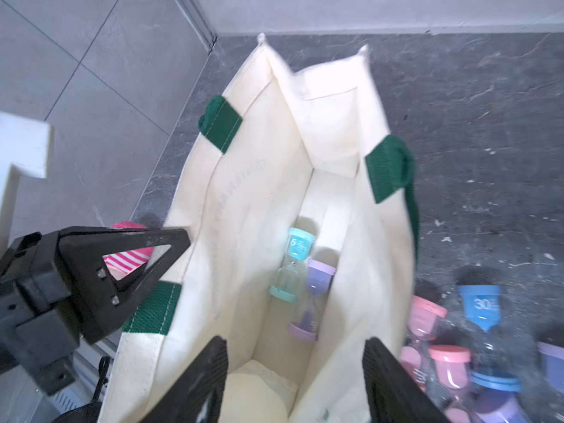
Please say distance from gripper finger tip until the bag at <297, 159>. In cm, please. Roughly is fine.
27
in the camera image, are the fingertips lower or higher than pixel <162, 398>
higher
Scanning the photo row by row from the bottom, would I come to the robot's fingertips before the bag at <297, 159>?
yes
